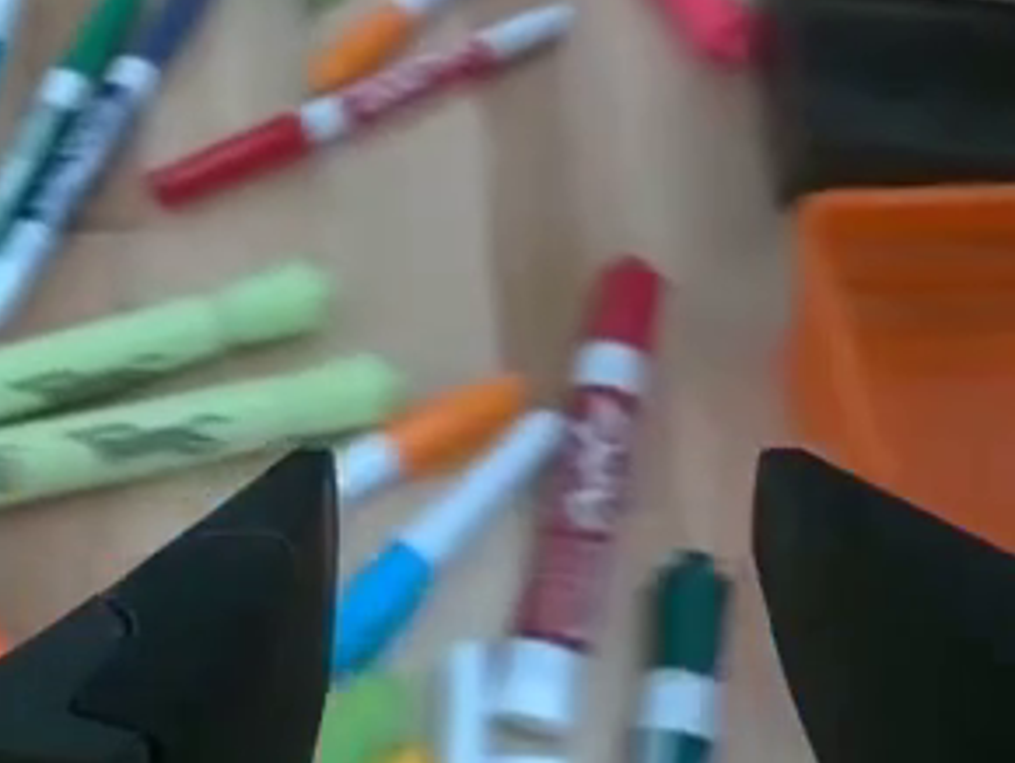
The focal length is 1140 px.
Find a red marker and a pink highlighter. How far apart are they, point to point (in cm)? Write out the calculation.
Red marker: at (369, 99), depth ≈ 32.2 cm
Pink highlighter: at (708, 19), depth ≈ 34.2 cm
Gap across the image ≈ 10.5 cm
Depth gap = 34.2 - 32.2 = 2.0 cm
Total distance = √(gap across the image² + depth gap²) = √(10.5² + 2.0²) = 10.7 cm
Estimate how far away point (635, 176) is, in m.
0.327
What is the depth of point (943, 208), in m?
0.265
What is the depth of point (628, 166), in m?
0.329
